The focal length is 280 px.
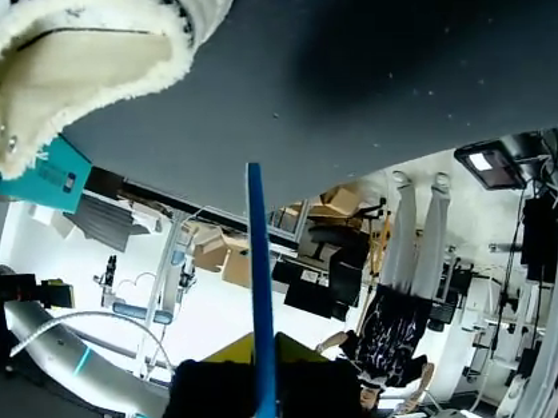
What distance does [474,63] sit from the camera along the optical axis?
0.286 feet

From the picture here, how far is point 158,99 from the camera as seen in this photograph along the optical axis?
0.21 m

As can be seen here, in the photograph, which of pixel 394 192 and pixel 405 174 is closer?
pixel 405 174

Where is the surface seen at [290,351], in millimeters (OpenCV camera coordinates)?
(4, 48, 86)

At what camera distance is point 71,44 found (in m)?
0.11

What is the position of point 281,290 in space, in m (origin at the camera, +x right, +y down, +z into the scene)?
(0.030, 0.965, 3.240)

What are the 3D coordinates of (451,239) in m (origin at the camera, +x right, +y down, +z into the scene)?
(1.884, 0.301, 2.623)

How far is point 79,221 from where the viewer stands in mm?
2623

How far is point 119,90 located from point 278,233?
133.5 centimetres

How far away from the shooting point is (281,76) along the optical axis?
0.15 meters

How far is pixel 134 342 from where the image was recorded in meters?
2.77

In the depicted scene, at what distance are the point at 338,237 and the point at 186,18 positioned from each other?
2378 millimetres

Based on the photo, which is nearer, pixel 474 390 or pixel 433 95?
pixel 433 95

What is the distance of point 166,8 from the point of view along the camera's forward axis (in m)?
0.06

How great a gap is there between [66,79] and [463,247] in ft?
11.55

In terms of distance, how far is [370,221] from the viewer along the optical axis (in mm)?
2698

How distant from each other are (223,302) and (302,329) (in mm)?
1044

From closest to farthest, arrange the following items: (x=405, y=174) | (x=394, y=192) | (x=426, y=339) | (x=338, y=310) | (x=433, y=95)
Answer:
(x=433, y=95) < (x=405, y=174) < (x=394, y=192) < (x=338, y=310) < (x=426, y=339)

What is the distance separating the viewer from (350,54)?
0.12 metres

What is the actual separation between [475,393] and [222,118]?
5.98 m

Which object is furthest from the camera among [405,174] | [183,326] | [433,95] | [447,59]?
[183,326]

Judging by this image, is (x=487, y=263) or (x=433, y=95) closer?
(x=433, y=95)

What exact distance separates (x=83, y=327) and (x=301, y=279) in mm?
2784
